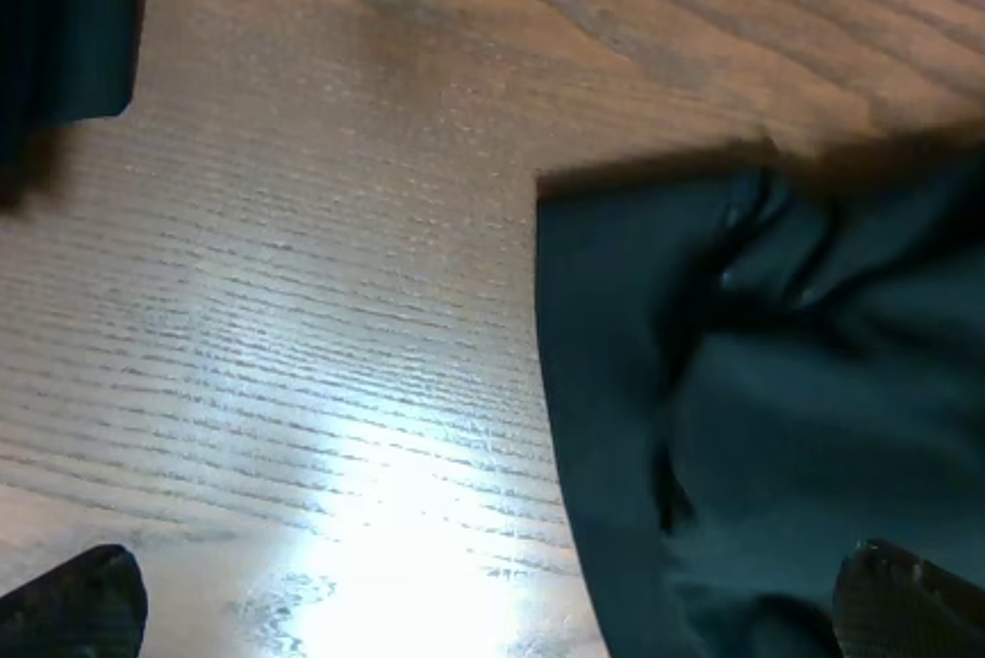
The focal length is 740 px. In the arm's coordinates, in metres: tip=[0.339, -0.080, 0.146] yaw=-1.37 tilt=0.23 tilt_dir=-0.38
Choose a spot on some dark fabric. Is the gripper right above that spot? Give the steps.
Dark fabric: pixel (904, 365)
Spot straight below the gripper: (427, 298)
Offset right in the image ≈ 0.144 m
Offset up in the image ≈ -0.013 m
Image right, in the arm's axes = (cos(yaw), sin(yaw)) = (cos(-1.37), sin(-1.37)) = (0.199, -0.980)
Image up, in the arm's axes = (-sin(yaw), cos(yaw)) = (0.980, 0.199)
Move = offset right * image right + offset up * image up = 0.144 * (0.199, -0.980) + (-0.013) * (0.980, 0.199) = (0.016, -0.144) m
Target = tip + move = (0.339, -0.080) + (0.016, -0.144) = (0.355, -0.224) m
Distance to move = sqrt(0.016^2 + (-0.144)^2) = 0.145 m
Lined up (within 0.02 m)? 0.145 >= 0.02, so no
